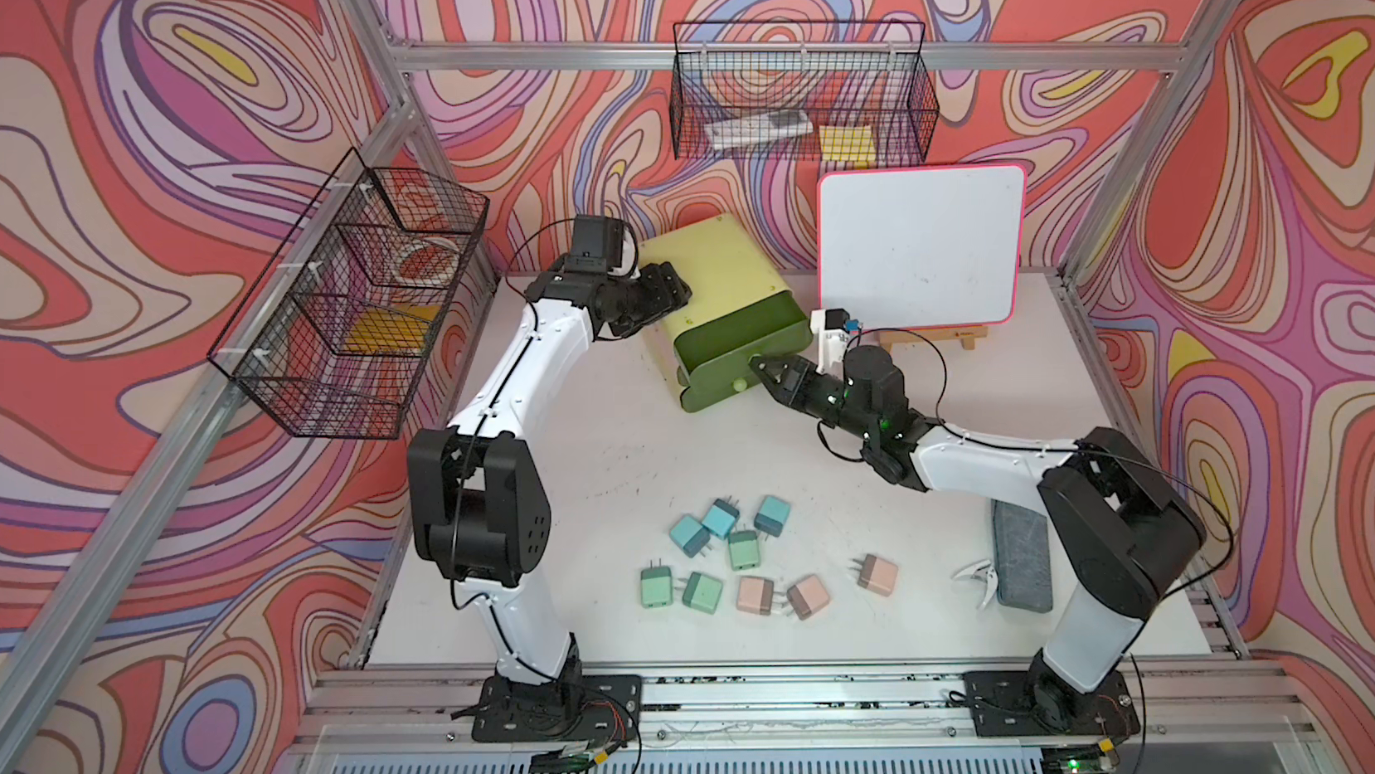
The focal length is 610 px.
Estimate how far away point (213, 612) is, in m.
0.635
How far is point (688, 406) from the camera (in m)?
0.995
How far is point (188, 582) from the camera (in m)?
0.604
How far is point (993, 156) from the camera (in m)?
1.072
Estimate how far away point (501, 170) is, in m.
1.075
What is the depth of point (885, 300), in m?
1.056
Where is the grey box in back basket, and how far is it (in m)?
(749, 129), 0.901 m
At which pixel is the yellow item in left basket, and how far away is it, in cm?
(404, 328), 72.4 cm
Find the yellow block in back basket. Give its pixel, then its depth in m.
(862, 153), 0.847 m
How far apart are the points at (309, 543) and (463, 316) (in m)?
0.497
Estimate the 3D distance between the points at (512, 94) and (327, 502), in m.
0.651
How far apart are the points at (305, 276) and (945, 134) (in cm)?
94.3
